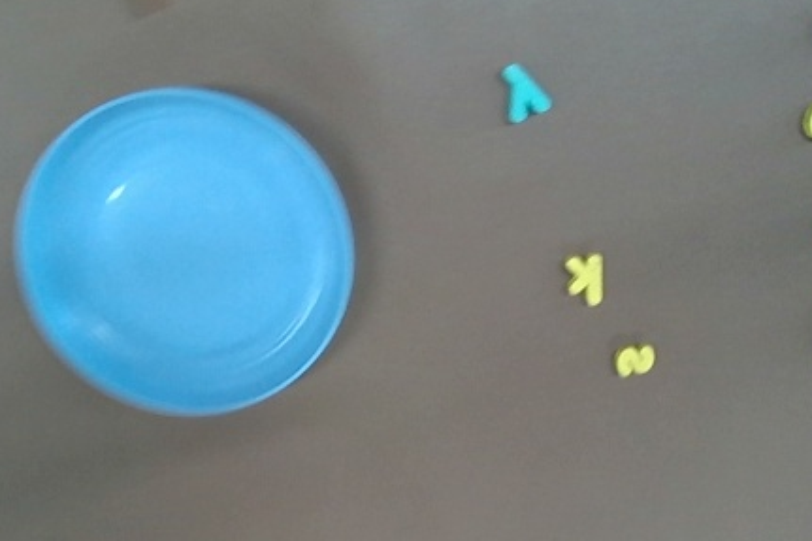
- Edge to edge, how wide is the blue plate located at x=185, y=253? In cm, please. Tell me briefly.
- Something like 20 centimeters.
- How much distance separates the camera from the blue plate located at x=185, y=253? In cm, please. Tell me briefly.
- It's about 46 centimeters away.
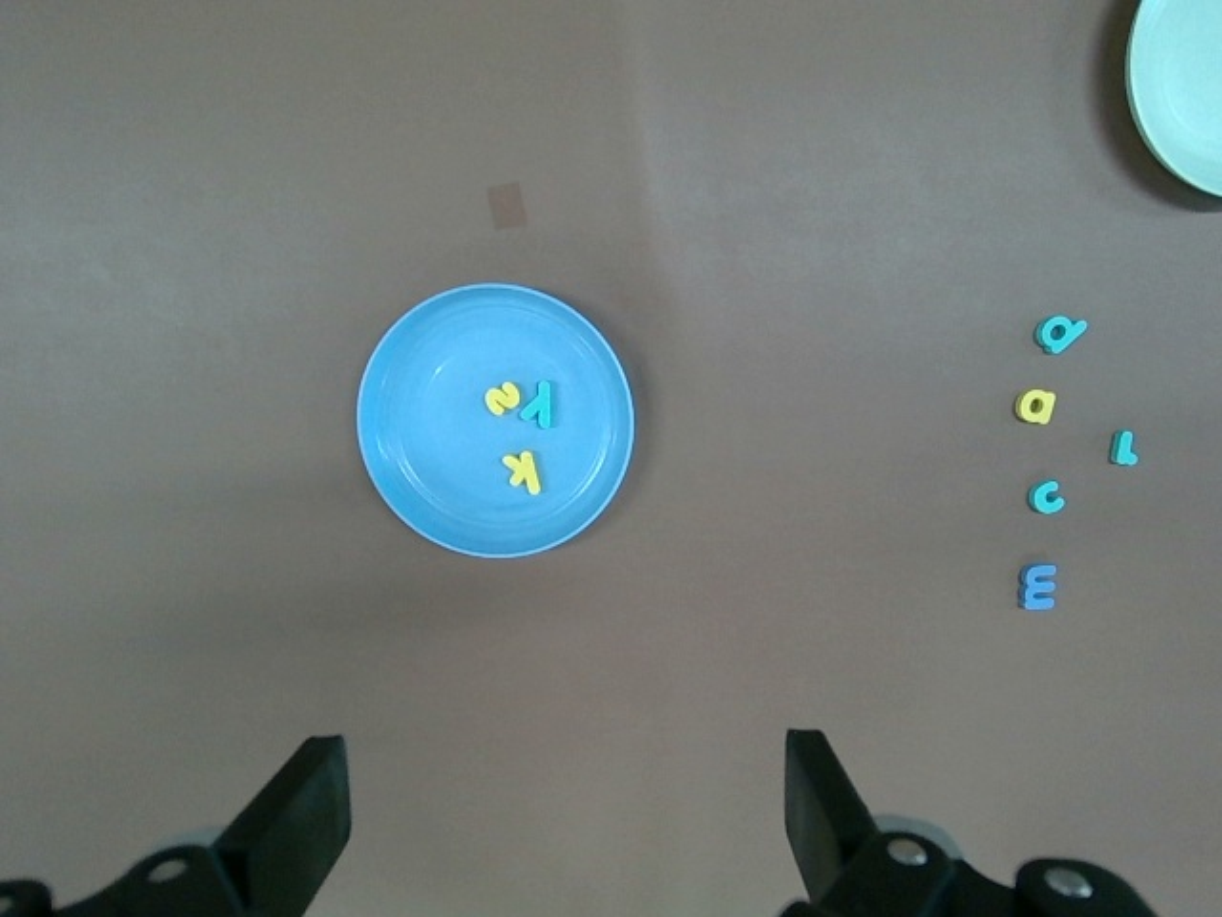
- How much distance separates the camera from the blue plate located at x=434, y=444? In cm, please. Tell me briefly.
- It's about 55 centimeters away.
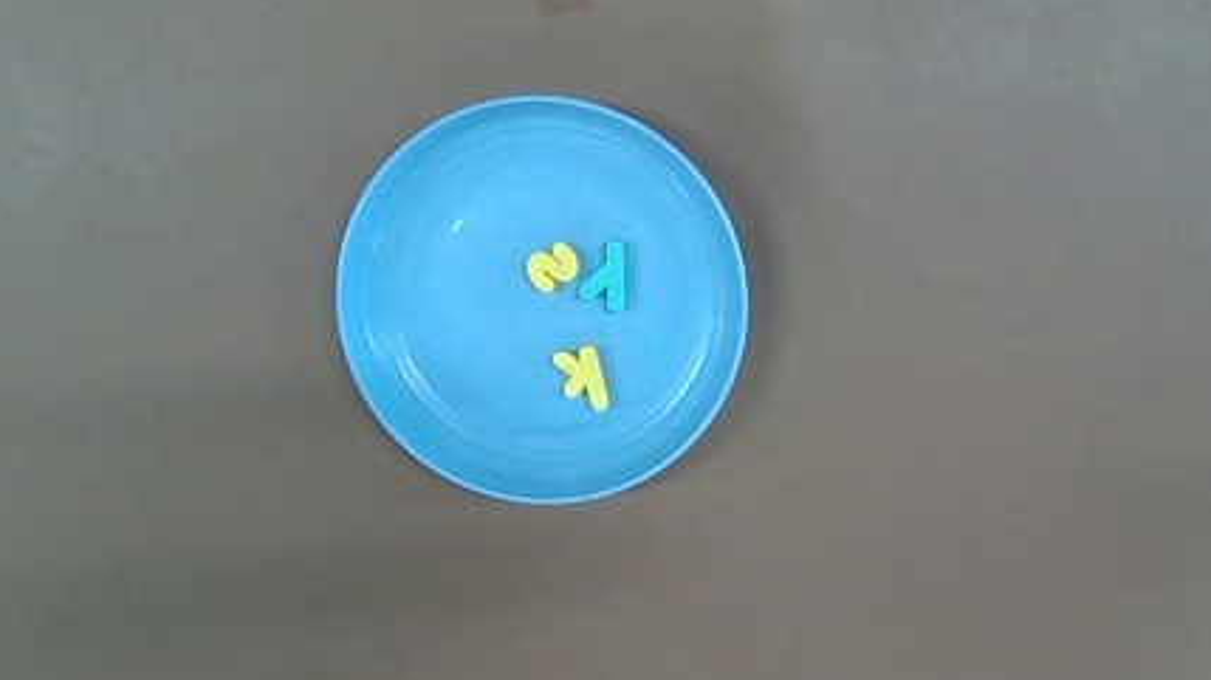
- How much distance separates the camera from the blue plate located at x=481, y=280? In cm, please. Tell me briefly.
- It's about 54 centimeters away.
